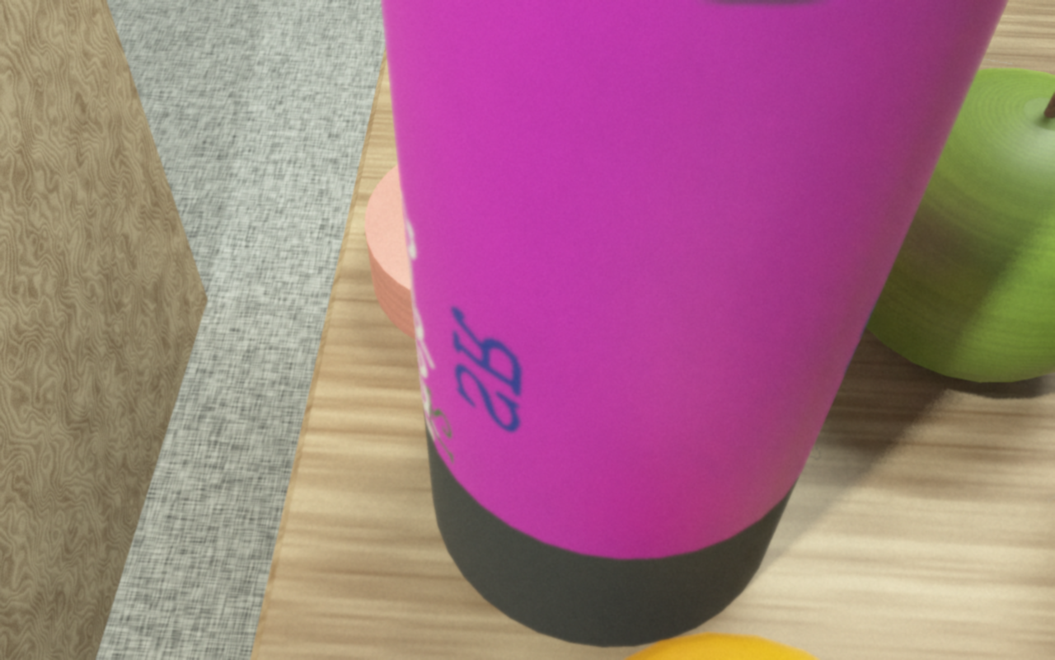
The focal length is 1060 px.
What is the true 3D distance from the spot at pixel (185, 189) to the spot at pixel (882, 299)? [centimetres] roughly 110 cm
Estimate how far the spot at pixel (465, 357) lies from the spot at pixel (69, 63) in the physical scene. [centimetres] roughly 72 cm
Taking depth into account, what's the distance between the spot at pixel (246, 238) and the spot at pixel (698, 340)? [centimetres] roughly 109 cm
Is it the case that the spot at pixel (465, 357) lies farther from the camera than the spot at pixel (246, 238)? no
Which of the spot at pixel (882, 299) and the spot at pixel (185, 189) is at the front, depth-wise? the spot at pixel (882, 299)
